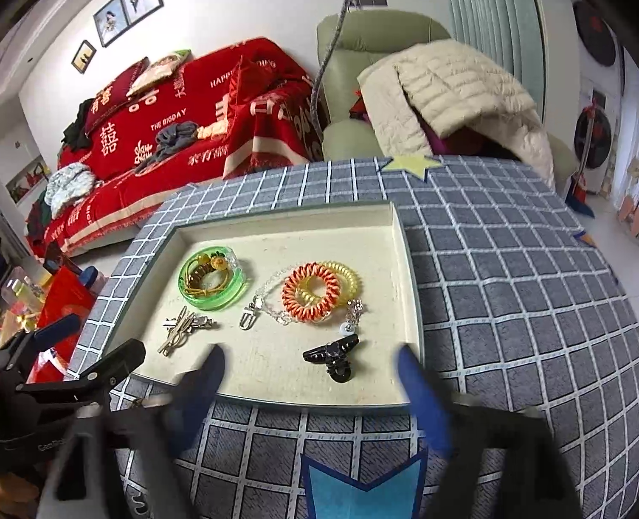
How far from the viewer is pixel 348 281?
0.23 meters

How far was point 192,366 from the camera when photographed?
0.20 m

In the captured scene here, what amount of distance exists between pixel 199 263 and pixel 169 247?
3.42 inches

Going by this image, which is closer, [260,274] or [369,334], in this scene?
[369,334]

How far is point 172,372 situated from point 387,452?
19.8 cm

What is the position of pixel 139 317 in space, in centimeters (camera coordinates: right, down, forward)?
(-20.8, 6.3, 24.5)

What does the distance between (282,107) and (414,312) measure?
2.877 ft

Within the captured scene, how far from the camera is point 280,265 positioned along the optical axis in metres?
0.28

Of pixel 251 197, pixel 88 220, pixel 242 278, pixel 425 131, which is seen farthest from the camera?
pixel 88 220

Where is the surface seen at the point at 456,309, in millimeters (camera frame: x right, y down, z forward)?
(119, 42, 202)

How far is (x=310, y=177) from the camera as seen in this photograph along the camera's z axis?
0.41m

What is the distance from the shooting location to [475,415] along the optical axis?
0.201 feet

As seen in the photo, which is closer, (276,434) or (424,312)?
(276,434)

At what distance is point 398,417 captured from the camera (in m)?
0.15

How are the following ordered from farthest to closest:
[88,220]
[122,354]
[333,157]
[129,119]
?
[129,119] → [88,220] → [333,157] → [122,354]

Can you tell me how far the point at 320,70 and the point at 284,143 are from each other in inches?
11.94

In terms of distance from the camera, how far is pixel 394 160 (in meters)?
0.41

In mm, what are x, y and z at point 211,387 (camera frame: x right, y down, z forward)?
(-41, 49, 86)

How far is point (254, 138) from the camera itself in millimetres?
838

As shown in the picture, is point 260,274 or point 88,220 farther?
point 88,220

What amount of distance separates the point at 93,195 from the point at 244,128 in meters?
1.27

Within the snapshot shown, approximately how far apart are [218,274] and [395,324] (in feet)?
0.60

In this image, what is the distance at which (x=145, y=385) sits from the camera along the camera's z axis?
7.62 inches
